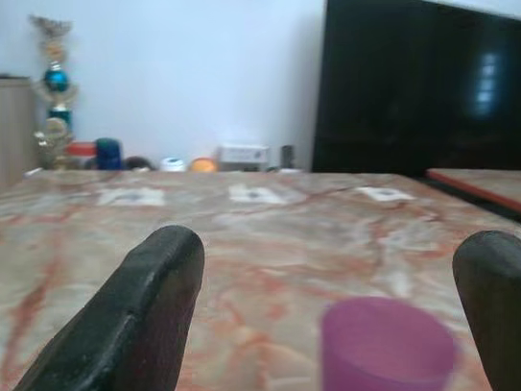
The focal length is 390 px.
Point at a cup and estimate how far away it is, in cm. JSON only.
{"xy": [381, 379], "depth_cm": 17.3}
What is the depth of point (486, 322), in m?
0.087
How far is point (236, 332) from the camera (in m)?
0.326
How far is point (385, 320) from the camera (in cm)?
23.0
